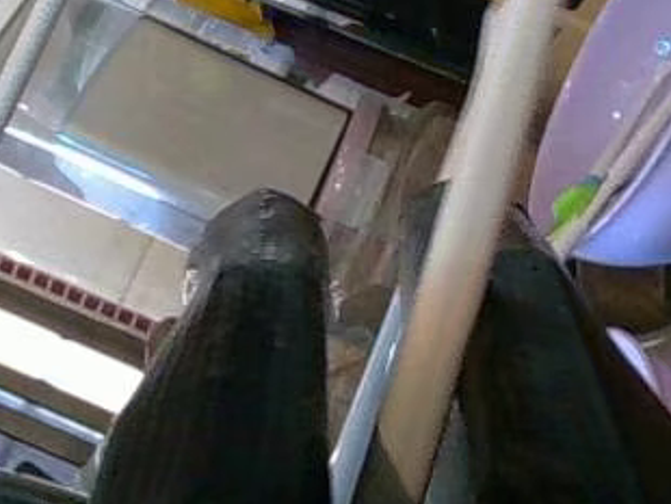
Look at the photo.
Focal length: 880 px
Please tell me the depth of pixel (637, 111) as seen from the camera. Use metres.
0.363 metres
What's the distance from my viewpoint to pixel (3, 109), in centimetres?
42.3 centimetres
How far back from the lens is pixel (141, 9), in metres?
0.486 metres
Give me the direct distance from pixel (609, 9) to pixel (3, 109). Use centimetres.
29.3 centimetres
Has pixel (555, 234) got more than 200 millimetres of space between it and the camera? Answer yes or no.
Yes
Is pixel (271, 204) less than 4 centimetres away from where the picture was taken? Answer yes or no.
No
